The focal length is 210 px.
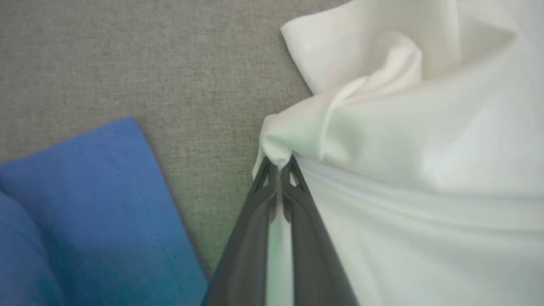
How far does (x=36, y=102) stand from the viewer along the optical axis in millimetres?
100

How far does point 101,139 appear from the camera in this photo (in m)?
0.101

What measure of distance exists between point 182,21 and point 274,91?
0.063 meters

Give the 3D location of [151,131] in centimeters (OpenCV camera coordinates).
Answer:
(-5.9, -0.7, 10.3)

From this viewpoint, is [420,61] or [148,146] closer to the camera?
[148,146]

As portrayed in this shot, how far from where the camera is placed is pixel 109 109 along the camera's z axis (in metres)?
0.103

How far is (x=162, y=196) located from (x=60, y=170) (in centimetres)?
5.0

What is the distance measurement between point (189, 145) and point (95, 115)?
4.9 centimetres

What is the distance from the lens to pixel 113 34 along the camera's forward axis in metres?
0.108

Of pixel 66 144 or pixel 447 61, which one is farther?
pixel 447 61

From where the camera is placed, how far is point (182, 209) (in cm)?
10.0

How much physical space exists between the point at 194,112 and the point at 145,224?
2.30 inches

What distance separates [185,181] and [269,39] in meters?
0.088

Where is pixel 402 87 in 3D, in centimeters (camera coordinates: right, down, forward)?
(7.5, -3.3, 11.8)

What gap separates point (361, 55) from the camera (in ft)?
0.415

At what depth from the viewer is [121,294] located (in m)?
0.094

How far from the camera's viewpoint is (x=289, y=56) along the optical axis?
11.7 centimetres

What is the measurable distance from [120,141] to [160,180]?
2.8 centimetres

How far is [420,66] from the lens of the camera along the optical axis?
4.92 inches

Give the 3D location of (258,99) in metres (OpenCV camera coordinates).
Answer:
(-0.007, -0.025, 0.111)

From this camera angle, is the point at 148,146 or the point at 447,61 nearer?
the point at 148,146
